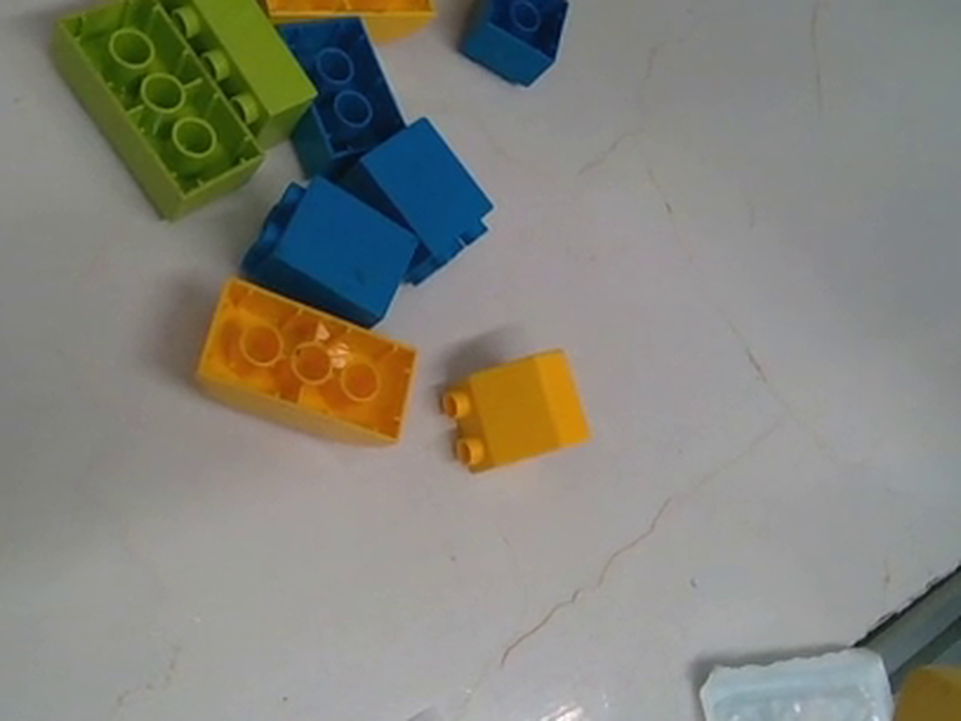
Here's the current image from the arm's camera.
- Is the blue brick located at (328, 253) narrow enough to fit between the fingers when they open to 90 millimetres?
1. No 2. Yes
- 2
- The blue brick located at (328, 253) is the destination. Which way should the lime green brick located at (123, 60) be pushed: left or right?
1. right 2. left
- 1
- In this photo, which way must the lime green brick located at (123, 60) travel vertically to reach the blue brick located at (328, 253): up or down?
1. up 2. down
- 2
- Looking at this image, is the lime green brick located at (123, 60) too wide for a gripper whose fingers open to 20 millimetres?
1. No 2. Yes
- 2
